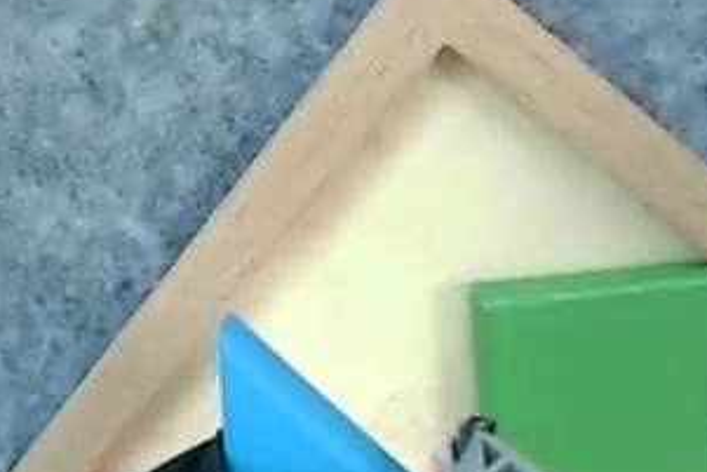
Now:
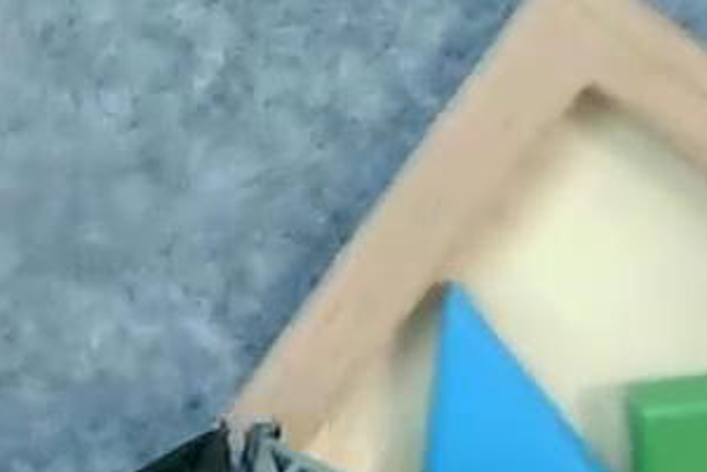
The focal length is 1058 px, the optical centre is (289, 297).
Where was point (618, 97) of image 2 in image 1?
[469, 55]
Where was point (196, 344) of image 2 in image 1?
[127, 237]
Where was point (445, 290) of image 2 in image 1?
[330, 200]
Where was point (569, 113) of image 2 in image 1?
[431, 65]
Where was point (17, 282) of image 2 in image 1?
out of view
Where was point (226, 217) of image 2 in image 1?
[154, 134]
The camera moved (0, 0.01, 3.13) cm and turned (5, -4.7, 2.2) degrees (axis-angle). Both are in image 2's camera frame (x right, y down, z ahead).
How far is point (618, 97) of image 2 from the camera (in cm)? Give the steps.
Same point in image 1: (469, 55)
Lens distortion: small
Corrected for the turn = (469, 55) rotated by (-5, 4.7, -2.2) degrees = (548, 139)
Disparity in x = 548 - 618 = -70 px
Pixels from centre = 548 - 289 = 259 px
Depth = (focal length · move right - pixels from centre · move ahead) / disparity = (1058 · 0 - 259 · 3.13) / (-70) = (0 - 810.67) / (-70) = -810.67 / (-70) = 11.6 cm
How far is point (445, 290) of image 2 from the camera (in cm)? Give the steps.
Same point in image 1: (330, 200)
Lens distortion: small
Corrected for the turn = (330, 200) rotated by (-5, 4.7, -2.2) degrees = (415, 289)
Disparity in x = 415 - 445 = -30 px
Pixels from centre = 415 - 289 = 126 px
Depth = (focal length · move right - pixels from centre · move ahead) / disparity = (1058 · 0 - 126 · 3.13) / (-30) = (0 - 394.38) / (-30) = -394.38 / (-30) = 13.1 cm
